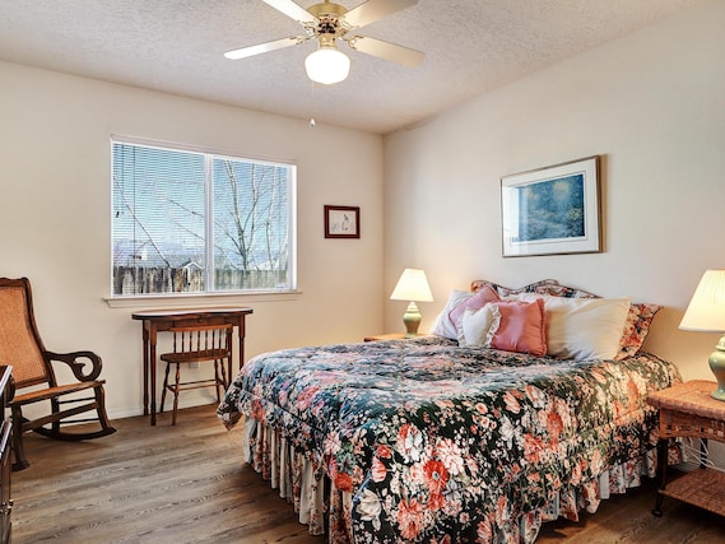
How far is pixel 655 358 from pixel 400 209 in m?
2.72

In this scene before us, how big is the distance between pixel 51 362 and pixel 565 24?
4.13 meters

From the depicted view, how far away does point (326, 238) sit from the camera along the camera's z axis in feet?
15.4

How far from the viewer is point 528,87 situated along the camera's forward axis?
3.57m

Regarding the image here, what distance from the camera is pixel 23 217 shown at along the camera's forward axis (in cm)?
329

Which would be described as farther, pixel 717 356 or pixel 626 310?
pixel 626 310

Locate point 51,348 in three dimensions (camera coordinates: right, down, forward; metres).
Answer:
(-2.27, 0.56, 3.41)

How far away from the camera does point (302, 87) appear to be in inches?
147

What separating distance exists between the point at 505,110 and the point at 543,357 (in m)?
2.04

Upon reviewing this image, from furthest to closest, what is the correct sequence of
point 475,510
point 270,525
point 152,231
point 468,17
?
1. point 152,231
2. point 468,17
3. point 270,525
4. point 475,510

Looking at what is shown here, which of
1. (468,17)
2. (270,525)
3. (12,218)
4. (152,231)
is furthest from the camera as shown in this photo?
(152,231)

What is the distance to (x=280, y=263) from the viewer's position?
4518 millimetres

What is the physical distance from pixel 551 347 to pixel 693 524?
3.38 ft

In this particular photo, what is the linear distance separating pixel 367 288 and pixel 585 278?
2292 mm

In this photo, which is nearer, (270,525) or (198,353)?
(270,525)

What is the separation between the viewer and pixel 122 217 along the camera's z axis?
3.72 metres

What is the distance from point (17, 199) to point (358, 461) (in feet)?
10.3

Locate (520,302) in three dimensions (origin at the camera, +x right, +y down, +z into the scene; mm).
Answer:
(1017, 197, 3058)

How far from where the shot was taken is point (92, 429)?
3.34 metres

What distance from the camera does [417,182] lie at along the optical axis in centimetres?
464

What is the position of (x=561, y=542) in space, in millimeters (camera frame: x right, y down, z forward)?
(829, 1128, 1984)

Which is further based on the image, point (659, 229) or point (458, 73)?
point (458, 73)

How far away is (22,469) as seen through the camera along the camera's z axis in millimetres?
2647
